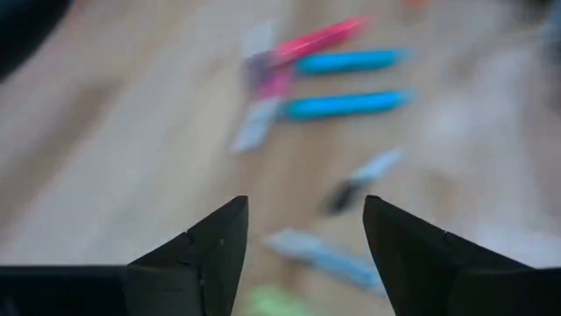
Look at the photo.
[request] Given the gripper's current pointing direction, how far ahead of the fingertips is the blue dry-erase marker @ (312, 108)?
A: 15 cm B: 9 cm
[reply] A: 15 cm
[request] Tell me if the tool tip is pointed at the blue dry-erase marker @ (312, 108) with no more than 1 cm of miss.
A: No B: Yes
[reply] A: No
